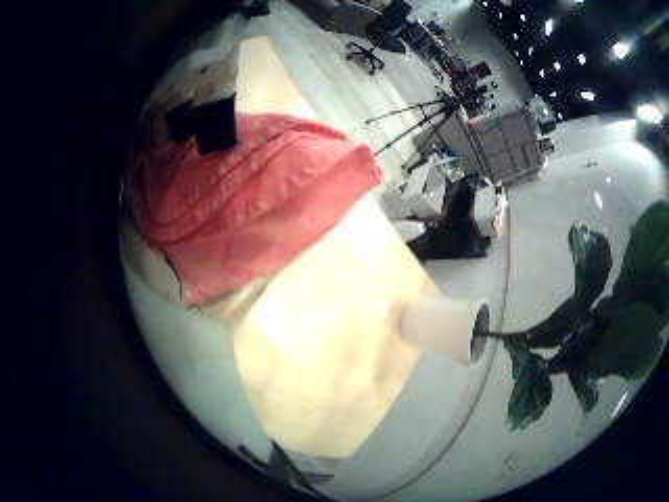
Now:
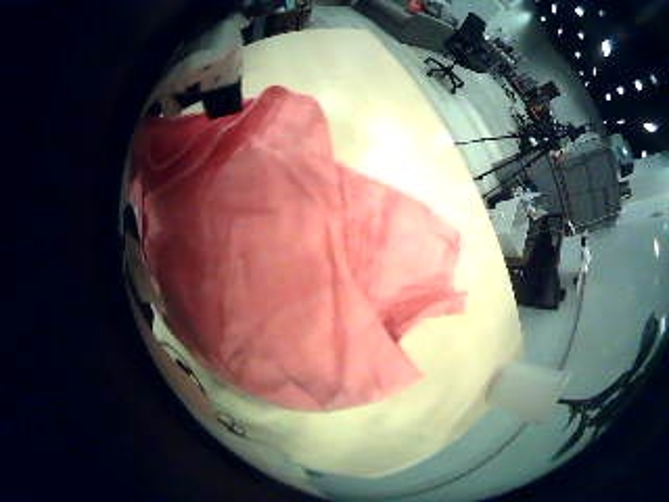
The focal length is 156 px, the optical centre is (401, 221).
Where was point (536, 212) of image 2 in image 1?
[452, 174]
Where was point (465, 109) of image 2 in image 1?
[384, 89]
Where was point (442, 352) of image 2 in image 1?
[299, 264]
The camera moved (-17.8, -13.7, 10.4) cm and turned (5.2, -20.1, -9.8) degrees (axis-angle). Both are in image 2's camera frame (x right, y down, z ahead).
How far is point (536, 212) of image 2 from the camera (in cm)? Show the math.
In image 1: (452, 174)
Lens distortion: too large to triangulate
Depth by eye ≈ 130.0 cm
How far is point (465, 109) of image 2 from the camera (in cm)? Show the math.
In image 1: (384, 89)
Lens distortion: too large to triangulate
Depth by eye ≈ 180.4 cm
